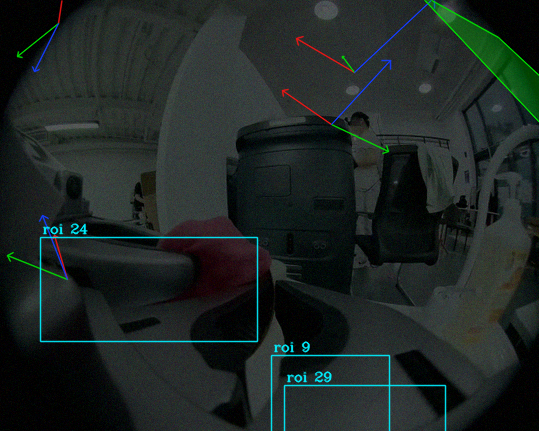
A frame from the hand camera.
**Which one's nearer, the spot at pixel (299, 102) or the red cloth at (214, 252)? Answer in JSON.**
{"value": "red cloth at (214, 252)"}

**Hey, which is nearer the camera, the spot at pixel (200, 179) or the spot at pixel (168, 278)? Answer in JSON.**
{"value": "spot at pixel (168, 278)"}

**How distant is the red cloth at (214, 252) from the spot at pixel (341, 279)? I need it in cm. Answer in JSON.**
{"value_cm": 61.3}

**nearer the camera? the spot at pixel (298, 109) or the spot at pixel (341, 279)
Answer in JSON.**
{"value": "spot at pixel (341, 279)"}

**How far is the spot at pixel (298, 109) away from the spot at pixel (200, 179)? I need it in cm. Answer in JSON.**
{"value_cm": 591.4}

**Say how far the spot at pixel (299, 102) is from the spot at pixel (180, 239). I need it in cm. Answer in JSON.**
{"value_cm": 637.9}

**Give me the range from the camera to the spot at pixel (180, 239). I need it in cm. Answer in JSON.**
{"value_cm": 7.2}

